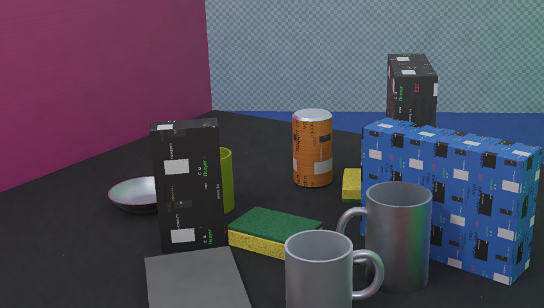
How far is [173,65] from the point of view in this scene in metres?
1.420

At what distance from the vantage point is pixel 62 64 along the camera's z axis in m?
1.176

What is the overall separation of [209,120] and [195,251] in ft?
0.563

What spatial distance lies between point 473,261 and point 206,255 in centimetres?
33.4

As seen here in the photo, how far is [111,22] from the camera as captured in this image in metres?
1.254

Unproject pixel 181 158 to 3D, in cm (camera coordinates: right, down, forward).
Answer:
(-11.7, 0.6, 82.7)

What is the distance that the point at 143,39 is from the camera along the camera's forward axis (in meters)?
1.332

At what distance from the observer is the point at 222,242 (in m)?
0.876

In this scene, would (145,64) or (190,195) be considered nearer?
(190,195)

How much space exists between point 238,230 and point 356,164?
36.6 centimetres

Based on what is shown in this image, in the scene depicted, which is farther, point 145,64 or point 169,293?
point 145,64

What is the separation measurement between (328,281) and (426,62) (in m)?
0.433

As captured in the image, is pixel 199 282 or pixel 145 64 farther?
pixel 145 64

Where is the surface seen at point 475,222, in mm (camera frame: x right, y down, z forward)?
(245, 82, 770)

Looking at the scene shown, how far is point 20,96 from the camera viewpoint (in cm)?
111.6

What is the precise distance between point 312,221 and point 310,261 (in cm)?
21.9

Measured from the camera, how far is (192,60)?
1470 millimetres

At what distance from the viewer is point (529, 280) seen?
77.4 cm

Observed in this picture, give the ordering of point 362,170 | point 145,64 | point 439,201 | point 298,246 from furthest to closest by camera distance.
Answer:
point 145,64 → point 362,170 → point 439,201 → point 298,246

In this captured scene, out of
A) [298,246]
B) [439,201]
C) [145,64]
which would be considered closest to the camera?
[298,246]

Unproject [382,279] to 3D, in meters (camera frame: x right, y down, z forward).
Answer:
(0.122, 0.139, 0.708)

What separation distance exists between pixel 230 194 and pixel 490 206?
0.396 metres

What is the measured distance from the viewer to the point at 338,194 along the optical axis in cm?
103.5
